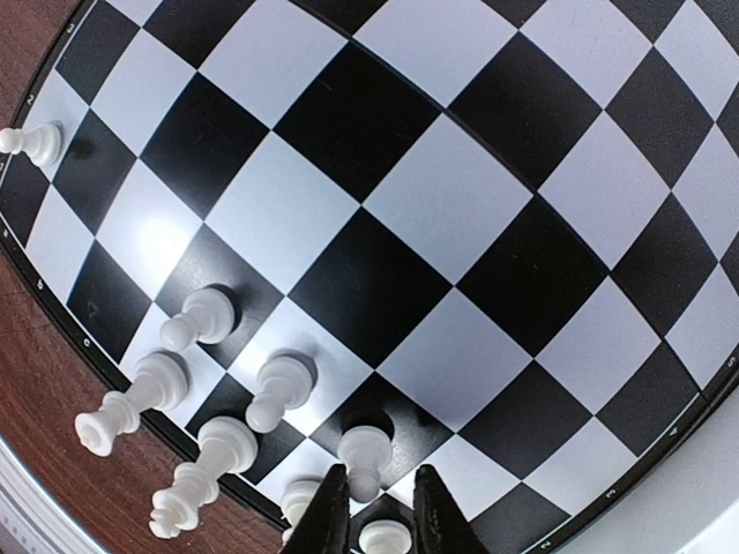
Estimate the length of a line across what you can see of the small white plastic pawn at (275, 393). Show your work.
True size ≈ 1.3 cm
Edge pixels: (257, 375), (291, 409)
Size in pixels = sqrt((291 - 257)^2 + (409 - 375)^2) = 48 px
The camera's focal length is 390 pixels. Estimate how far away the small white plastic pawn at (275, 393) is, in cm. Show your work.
Depth = focal length * true size / size in pixels = 390 * 1.3 / 48 = 10.6 cm
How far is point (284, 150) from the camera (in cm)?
9.7
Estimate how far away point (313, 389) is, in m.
0.108
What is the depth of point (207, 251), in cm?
10.3
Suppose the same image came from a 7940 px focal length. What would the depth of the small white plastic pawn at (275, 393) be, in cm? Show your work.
Depth = focal length * true size / size in pixels = 7940 * 1.3 / 48 = 215.0 cm
